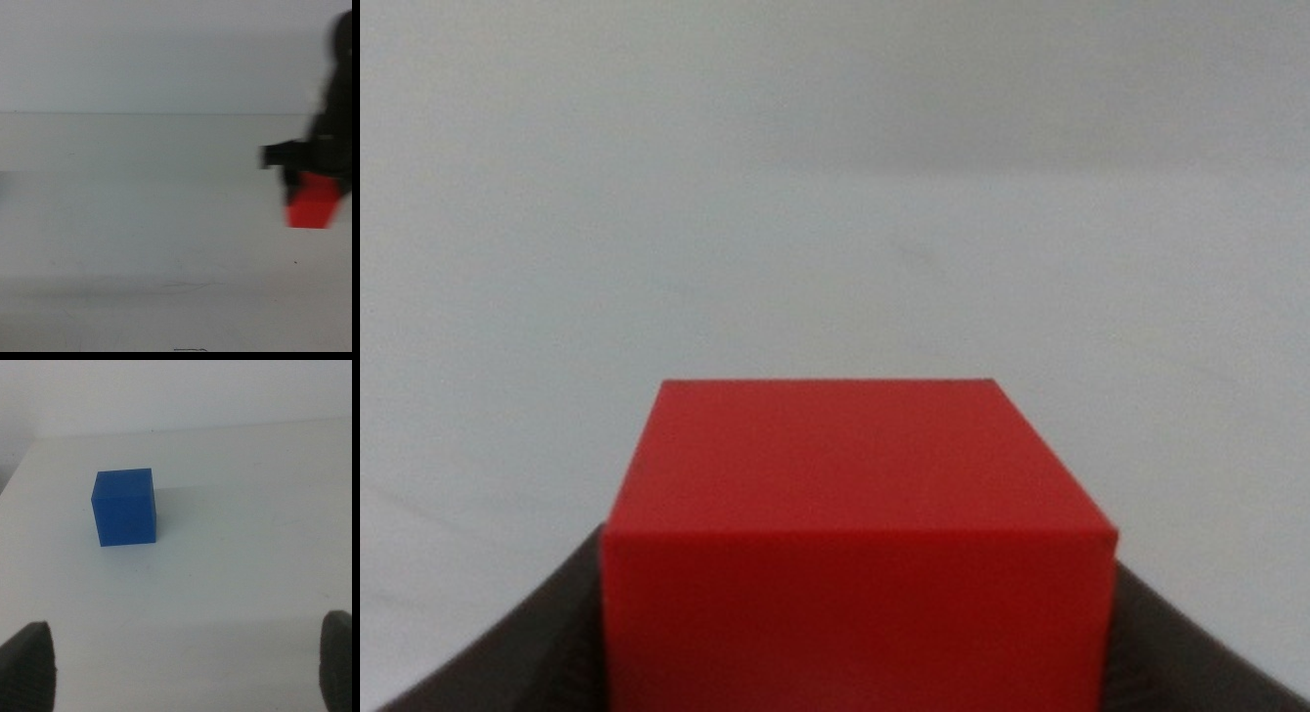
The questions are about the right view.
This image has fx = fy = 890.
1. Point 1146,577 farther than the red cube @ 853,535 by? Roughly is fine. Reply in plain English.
146mm farther.
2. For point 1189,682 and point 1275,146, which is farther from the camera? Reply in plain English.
It would be point 1275,146.
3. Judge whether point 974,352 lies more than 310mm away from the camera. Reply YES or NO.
NO
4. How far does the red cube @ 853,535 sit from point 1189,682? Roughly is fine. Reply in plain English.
It comes to 35mm.
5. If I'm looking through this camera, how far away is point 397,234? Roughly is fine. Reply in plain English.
It's about 211mm away.
